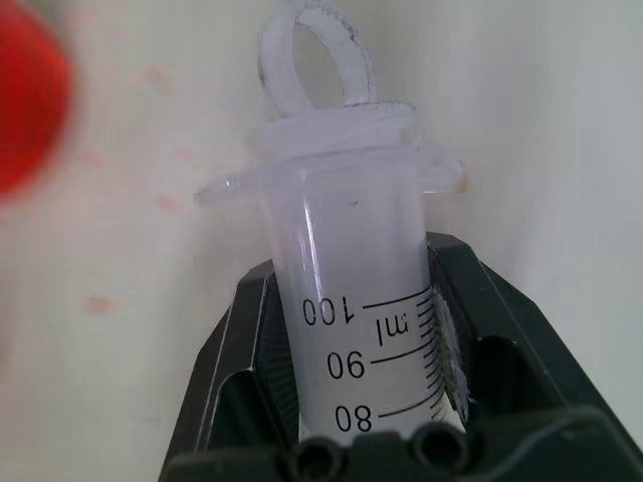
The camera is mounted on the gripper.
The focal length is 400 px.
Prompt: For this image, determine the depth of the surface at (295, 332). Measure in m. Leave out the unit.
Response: 0.079

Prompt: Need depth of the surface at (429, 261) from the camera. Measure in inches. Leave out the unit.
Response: 3.2

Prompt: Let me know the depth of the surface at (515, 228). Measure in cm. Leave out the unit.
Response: 10.6

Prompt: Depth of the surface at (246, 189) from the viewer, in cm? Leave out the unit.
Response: 8.1

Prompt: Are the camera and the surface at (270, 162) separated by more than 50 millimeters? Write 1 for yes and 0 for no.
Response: 1

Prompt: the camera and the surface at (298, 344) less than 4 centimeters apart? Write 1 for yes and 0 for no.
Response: 0

